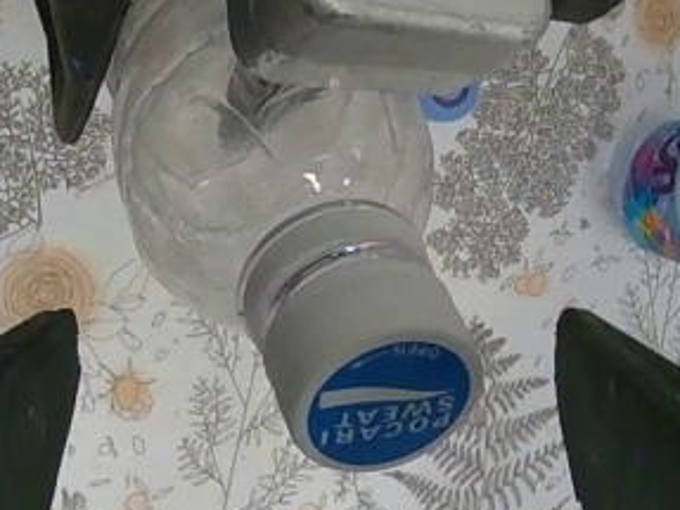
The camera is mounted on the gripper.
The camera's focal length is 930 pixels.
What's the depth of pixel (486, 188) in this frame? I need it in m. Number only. 0.428
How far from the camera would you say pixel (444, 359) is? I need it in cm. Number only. 13.2
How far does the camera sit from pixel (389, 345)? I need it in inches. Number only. 5.0
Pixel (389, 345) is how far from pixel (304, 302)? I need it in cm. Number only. 1.5
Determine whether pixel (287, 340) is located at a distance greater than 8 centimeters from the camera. yes
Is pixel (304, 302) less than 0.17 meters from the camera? yes
